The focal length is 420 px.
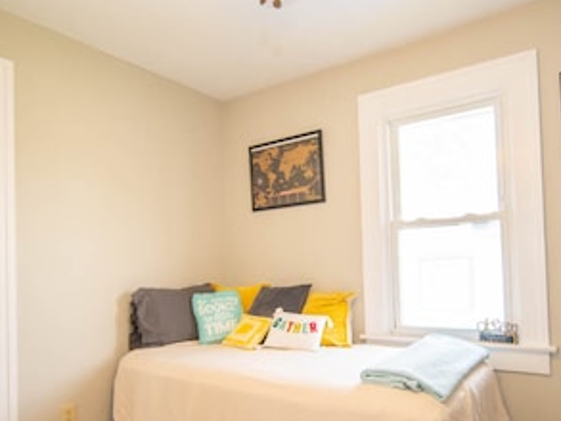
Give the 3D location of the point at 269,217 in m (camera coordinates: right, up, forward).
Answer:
(-0.06, -0.08, 3.26)

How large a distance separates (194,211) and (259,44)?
1282 mm

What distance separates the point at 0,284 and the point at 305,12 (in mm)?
2111

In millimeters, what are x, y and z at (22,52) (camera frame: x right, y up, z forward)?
(-1364, 818, 2494)

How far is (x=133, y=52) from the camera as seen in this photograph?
2.87 m

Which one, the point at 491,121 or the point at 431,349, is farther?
the point at 491,121

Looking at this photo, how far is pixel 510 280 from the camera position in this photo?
87.1 inches

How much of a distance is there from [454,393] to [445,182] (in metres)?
1.34

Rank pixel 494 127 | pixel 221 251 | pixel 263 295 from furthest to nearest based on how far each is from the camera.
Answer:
pixel 221 251
pixel 263 295
pixel 494 127

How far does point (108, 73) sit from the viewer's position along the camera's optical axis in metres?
2.87

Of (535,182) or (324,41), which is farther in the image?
(324,41)

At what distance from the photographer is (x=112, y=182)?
279 centimetres

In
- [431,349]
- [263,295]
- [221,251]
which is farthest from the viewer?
[221,251]

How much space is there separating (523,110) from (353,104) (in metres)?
1.06

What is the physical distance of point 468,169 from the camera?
247cm

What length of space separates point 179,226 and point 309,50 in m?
1.51

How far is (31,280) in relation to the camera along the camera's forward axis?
7.68 feet

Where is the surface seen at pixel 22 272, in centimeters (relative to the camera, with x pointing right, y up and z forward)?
(-134, -35, 231)

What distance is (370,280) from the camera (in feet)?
8.80

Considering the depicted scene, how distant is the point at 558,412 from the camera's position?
1.97 m

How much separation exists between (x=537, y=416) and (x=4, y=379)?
2.74 meters

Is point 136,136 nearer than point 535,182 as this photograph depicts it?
No

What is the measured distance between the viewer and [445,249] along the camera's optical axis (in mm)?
2498
